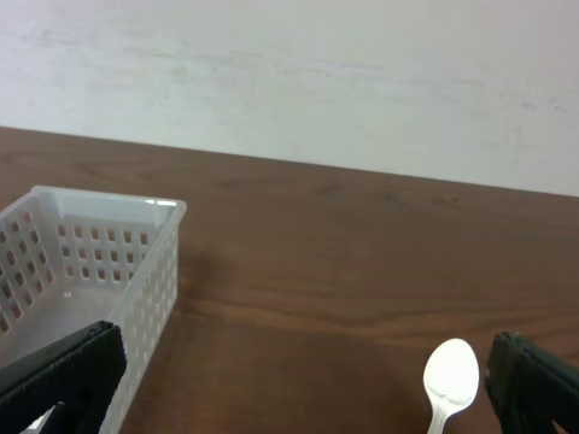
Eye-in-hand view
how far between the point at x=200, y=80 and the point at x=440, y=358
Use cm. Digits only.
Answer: 46.5
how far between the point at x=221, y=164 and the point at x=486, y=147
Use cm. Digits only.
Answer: 39.5
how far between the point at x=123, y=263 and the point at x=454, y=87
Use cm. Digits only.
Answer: 46.8
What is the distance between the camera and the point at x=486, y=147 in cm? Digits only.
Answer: 56.8
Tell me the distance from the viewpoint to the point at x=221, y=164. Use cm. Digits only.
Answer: 58.9
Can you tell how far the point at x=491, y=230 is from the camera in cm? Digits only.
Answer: 48.8
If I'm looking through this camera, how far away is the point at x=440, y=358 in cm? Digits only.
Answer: 29.2
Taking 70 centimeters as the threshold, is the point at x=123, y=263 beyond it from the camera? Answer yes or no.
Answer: No
